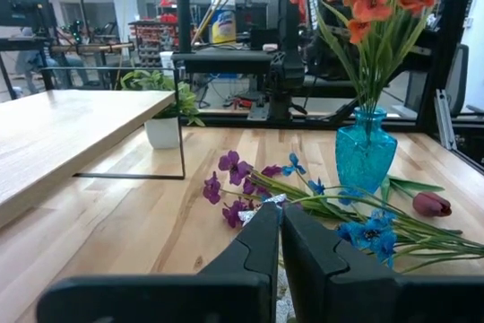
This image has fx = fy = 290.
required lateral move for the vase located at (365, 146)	right
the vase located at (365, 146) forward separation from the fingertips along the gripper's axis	30.5 cm
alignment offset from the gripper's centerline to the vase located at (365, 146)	15.0 cm right; 6.3 cm down
